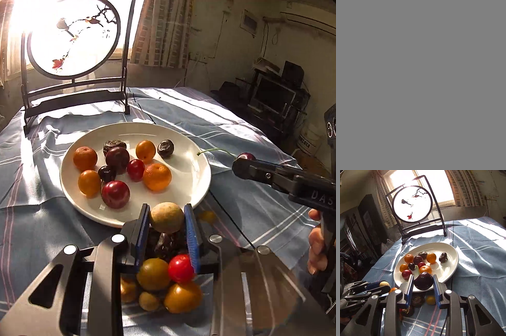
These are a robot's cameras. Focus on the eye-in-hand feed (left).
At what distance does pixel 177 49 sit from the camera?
90.2 cm

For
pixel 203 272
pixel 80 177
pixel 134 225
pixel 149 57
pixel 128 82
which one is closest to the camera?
pixel 203 272

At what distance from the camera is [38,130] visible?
335 millimetres

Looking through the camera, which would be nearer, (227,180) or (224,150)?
(227,180)

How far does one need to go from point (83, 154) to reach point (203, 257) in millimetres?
240

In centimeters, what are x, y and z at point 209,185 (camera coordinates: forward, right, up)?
(23.2, 6.1, -2.7)

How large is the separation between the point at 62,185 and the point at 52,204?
0.129 feet

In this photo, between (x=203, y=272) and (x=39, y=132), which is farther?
(x=39, y=132)

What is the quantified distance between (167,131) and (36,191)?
0.292 metres

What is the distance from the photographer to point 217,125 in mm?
510

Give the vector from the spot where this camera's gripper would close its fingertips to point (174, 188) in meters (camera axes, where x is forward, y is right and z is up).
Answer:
(0.129, 0.012, 0.002)

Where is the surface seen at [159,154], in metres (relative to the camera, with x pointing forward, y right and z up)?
(0.311, -0.016, 0.026)

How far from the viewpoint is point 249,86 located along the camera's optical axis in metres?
1.368

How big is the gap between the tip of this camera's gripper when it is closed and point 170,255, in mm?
68

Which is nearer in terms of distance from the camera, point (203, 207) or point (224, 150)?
point (203, 207)

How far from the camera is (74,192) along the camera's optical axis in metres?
0.200

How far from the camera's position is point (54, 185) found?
0.678 feet

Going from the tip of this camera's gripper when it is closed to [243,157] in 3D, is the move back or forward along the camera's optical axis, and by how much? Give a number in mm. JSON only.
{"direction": "forward", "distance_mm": 19}

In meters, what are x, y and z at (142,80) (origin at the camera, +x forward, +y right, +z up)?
(1.051, -0.187, 0.659)

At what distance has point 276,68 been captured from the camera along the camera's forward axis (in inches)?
41.71

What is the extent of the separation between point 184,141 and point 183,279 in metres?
0.266

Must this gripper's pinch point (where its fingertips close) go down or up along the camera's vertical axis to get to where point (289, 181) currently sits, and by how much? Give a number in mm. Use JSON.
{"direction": "up", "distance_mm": 26}

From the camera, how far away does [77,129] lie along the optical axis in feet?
1.221

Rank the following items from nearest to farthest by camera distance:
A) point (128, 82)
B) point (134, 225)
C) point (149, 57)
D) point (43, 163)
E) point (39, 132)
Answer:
point (134, 225)
point (43, 163)
point (39, 132)
point (149, 57)
point (128, 82)

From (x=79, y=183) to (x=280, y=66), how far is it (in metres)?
1.880

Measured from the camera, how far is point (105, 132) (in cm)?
31.9

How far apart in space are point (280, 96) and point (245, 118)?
1.879 ft
